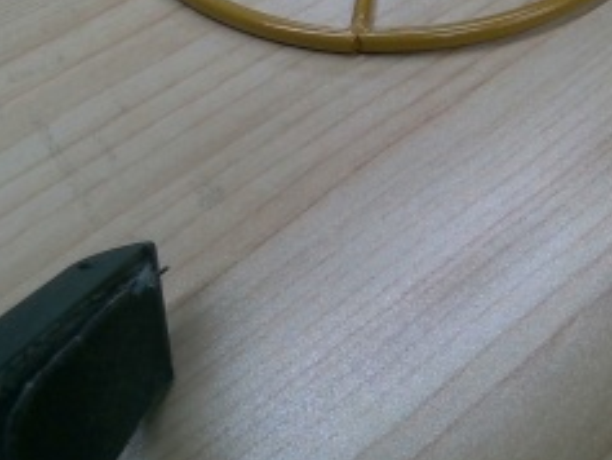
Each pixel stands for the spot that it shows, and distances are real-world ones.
The distance of the point at (548, 450) from the point at (94, 226) is about 9.4 cm.
The distance from the camera to the point at (94, 226) minus the distance to the point at (548, 450) comes out to 3.1 cm.
The photo places the point at (336, 125) at a depth of 12.1 cm.
Relative to the camera, the point at (494, 409) sits at a depth of 9.1 cm.
